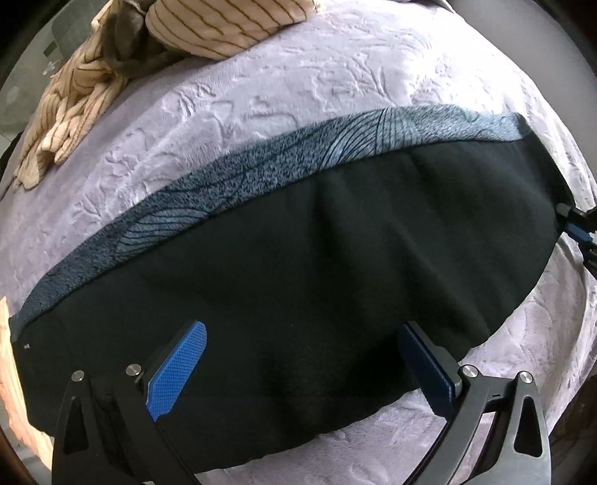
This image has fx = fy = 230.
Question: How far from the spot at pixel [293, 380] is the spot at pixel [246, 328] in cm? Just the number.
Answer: 4.1

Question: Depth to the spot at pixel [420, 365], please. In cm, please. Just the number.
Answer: 8.5

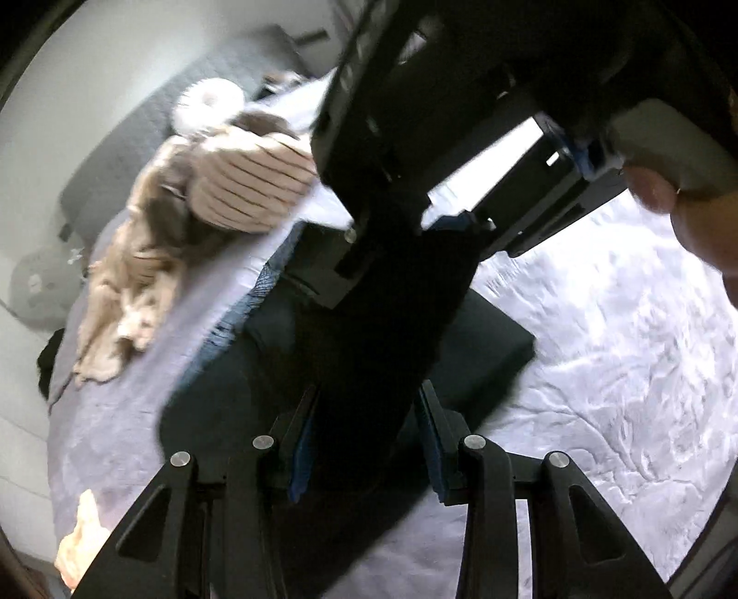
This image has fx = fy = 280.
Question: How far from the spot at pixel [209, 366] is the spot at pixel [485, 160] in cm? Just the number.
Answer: 40.9

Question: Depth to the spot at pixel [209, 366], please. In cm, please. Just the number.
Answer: 25.7

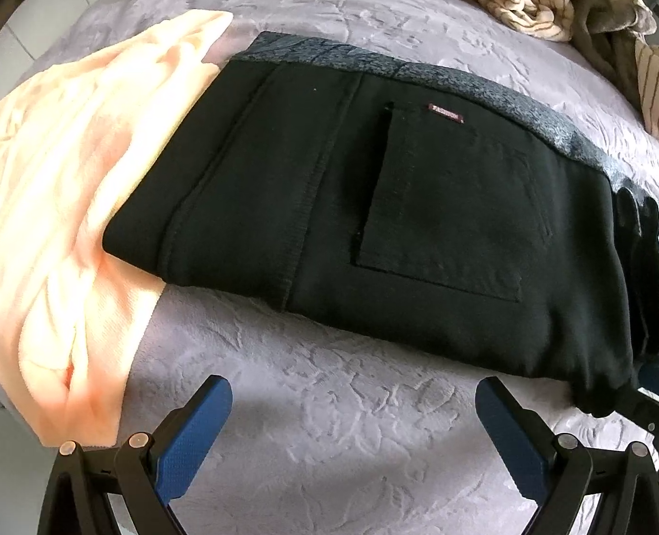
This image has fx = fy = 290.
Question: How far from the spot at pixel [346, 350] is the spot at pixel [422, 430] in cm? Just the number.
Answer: 6.9

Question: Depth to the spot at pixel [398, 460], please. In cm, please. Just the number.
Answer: 14.6

